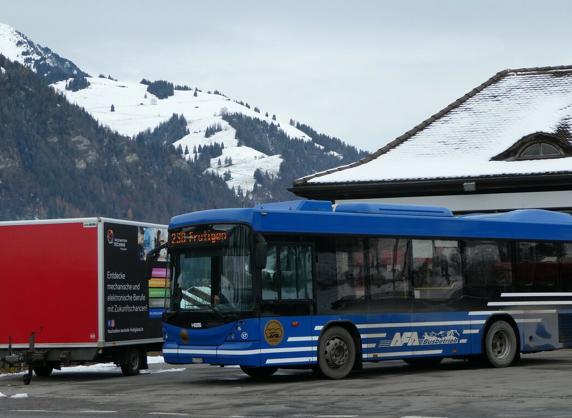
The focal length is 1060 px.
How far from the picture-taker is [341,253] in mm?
16947

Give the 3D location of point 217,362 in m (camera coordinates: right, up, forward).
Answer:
(-1.04, -2.34, 16.10)

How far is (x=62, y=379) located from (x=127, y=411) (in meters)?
7.02

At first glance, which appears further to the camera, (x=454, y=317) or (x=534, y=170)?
(x=534, y=170)

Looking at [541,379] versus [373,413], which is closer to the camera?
[373,413]

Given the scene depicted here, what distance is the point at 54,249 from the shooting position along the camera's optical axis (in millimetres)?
19020

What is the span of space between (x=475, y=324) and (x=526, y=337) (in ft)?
4.74

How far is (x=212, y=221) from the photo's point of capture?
16.5 m

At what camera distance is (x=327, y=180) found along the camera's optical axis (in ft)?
92.7

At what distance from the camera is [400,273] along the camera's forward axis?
58.0 feet

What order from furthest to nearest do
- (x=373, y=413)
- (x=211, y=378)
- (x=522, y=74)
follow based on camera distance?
(x=522, y=74), (x=211, y=378), (x=373, y=413)

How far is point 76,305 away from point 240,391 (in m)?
4.73

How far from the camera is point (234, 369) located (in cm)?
2098

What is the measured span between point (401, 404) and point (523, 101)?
19981mm

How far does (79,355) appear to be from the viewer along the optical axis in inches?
735

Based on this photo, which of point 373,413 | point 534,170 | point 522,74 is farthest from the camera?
point 522,74

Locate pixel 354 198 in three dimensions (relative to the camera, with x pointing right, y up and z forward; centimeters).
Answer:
(182, 27, 2825)

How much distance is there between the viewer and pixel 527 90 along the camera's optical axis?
32030 millimetres

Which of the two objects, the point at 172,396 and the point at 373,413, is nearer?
the point at 373,413

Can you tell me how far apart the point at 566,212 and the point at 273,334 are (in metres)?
12.3

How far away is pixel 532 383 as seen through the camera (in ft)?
50.6

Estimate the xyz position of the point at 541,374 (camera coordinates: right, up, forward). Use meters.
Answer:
(4.13, -2.68, 17.08)

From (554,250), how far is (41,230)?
31.5 ft
